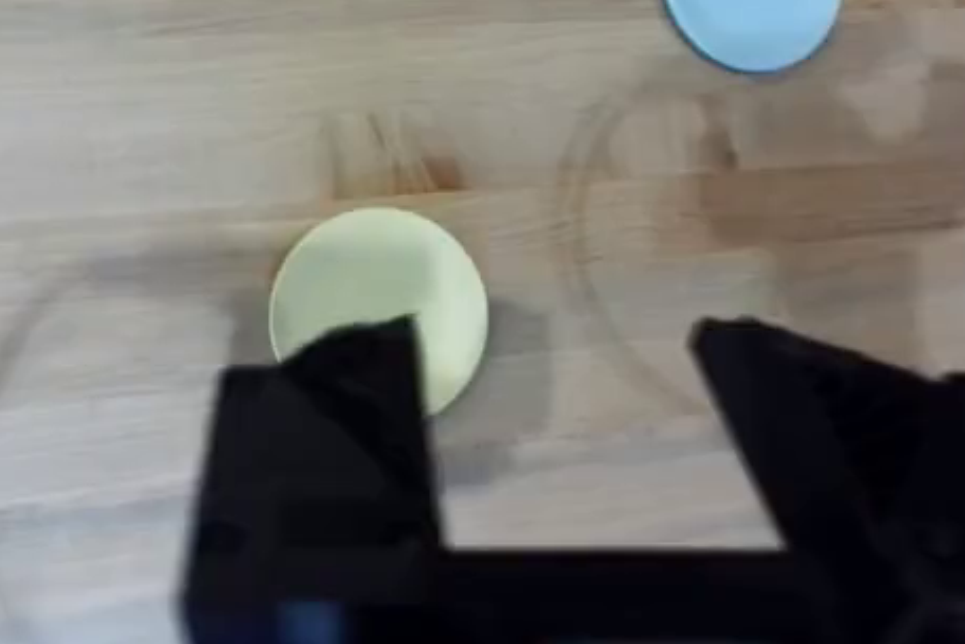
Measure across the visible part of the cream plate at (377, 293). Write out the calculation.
Real span ≈ 11.5 cm
Edge pixels: (281, 263), (487, 336)
Span in the image = √((487 − 281)² + (336 − 263)²) = 219 px
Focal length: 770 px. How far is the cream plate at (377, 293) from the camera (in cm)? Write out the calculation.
Distance = focal length × real span ÷ span in the image = 770 × 11.5 ÷ 219 = 40.4 cm
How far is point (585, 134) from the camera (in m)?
0.433
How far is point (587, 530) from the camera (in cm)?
42.3
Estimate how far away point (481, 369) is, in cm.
41.7
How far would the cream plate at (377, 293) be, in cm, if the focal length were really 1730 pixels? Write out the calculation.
Distance = focal length × real span ÷ span in the image = 1730 × 11.5 ÷ 219 = 90.8 cm
